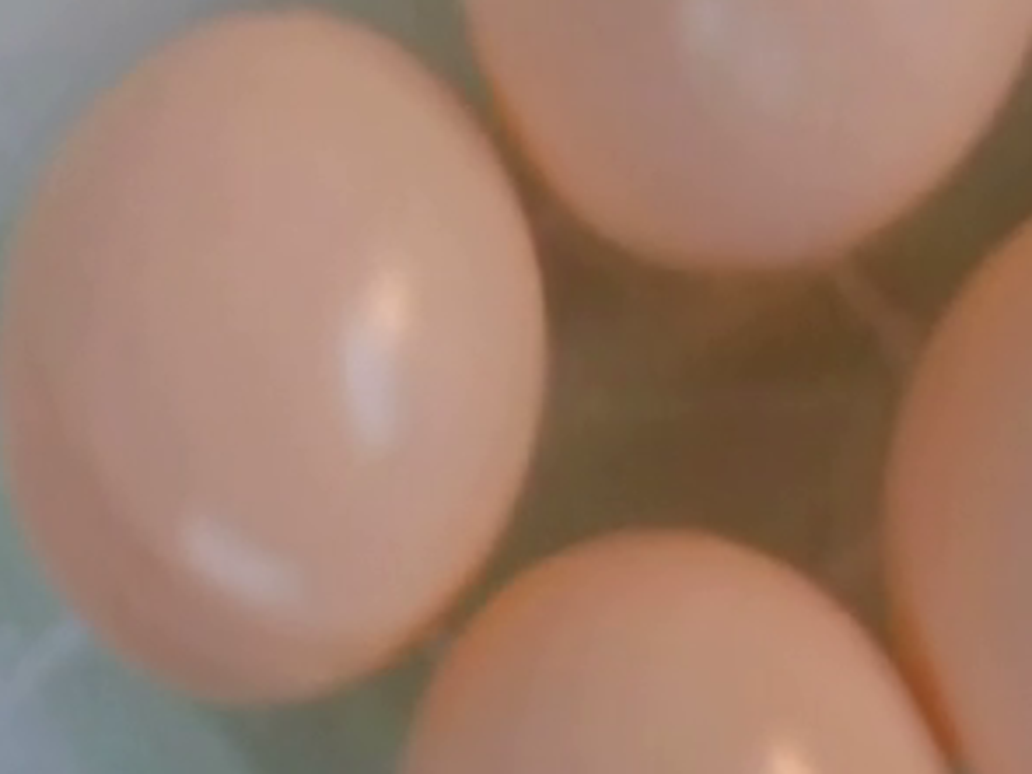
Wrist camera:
object width the egg at (271, 316) - 47 mm.
estimated depth of the egg at (271, 316) - 154 mm.
